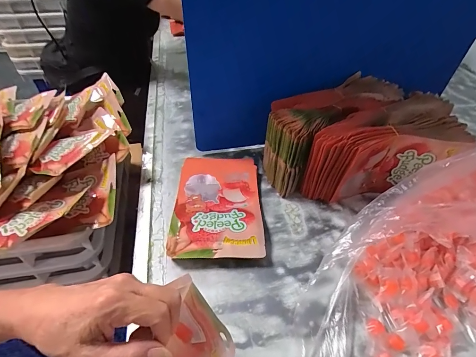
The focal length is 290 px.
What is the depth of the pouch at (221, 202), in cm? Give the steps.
Opposite edges: (216, 158), (216, 258)
Actual size ≈ 19.5 cm
Size in the image = 258 − 158 = 100 px
Depth = focal length × actual size ÷ size in the image = 290 × 19.5 ÷ 100 = 56.5 cm
